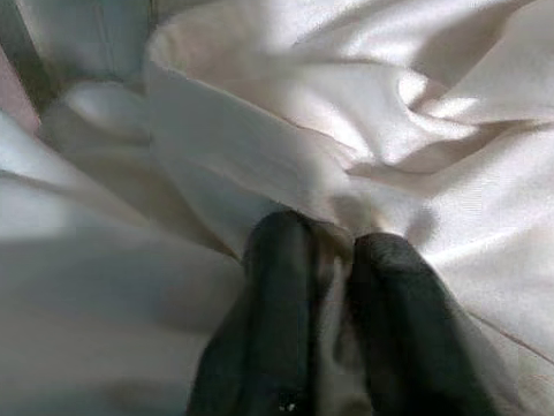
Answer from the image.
What is the depth value of the white cloth near (448, 128)? Report lengths in cm.
Answer: 10.9
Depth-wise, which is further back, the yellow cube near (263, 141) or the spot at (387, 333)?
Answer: Not in the image.
